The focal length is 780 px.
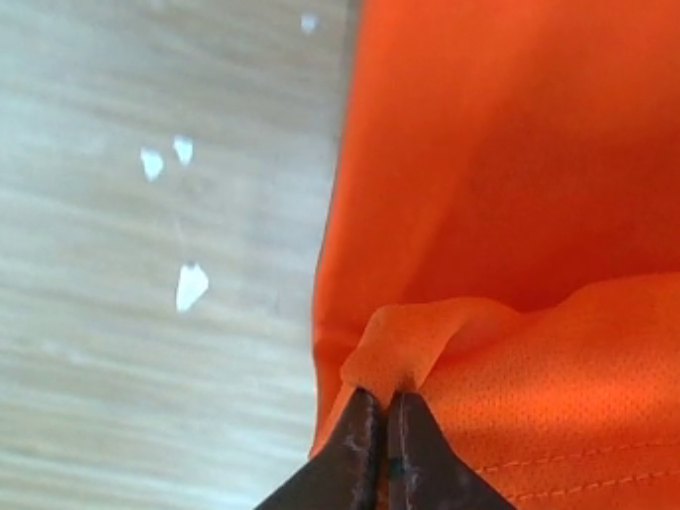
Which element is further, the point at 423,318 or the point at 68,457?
the point at 68,457

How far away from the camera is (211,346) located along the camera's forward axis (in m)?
0.26

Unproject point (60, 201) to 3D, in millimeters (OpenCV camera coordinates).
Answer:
(-82, -15, 240)

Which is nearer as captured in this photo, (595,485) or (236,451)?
(595,485)

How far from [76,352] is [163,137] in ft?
0.27

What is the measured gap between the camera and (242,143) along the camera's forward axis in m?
0.23

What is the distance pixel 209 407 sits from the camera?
27.3cm

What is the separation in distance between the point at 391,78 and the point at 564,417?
108 millimetres

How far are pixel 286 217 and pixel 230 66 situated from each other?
47mm

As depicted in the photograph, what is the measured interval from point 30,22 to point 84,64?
1.6cm

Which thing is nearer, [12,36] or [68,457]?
[12,36]

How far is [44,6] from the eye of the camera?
8.49 inches

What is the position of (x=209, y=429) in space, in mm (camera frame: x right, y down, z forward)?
(-46, 62, 277)

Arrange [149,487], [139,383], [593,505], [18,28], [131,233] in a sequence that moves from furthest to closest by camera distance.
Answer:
[149,487] > [139,383] > [131,233] > [18,28] > [593,505]

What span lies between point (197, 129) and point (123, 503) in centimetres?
14.9

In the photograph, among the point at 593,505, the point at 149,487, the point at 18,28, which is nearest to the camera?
the point at 593,505

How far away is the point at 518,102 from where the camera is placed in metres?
0.22

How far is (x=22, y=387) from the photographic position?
0.27 m

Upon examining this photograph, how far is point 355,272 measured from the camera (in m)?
0.24

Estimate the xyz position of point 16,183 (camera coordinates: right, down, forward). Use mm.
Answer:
(-94, -20, 237)

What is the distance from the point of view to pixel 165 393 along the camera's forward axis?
10.66 inches

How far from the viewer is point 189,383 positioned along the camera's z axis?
269 mm

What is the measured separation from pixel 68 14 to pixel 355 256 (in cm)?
10.2
